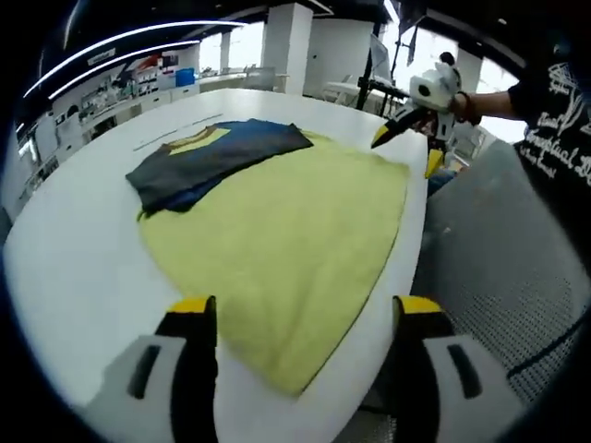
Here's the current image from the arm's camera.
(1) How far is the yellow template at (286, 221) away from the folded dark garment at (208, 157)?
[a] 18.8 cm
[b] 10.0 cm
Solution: a
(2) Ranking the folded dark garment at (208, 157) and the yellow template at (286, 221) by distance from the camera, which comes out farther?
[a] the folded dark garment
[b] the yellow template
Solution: a
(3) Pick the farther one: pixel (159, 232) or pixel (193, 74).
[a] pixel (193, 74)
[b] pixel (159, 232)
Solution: a
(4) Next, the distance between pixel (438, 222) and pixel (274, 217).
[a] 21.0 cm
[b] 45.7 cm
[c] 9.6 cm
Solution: a
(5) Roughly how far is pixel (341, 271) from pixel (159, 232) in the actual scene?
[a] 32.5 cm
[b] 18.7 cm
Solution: b
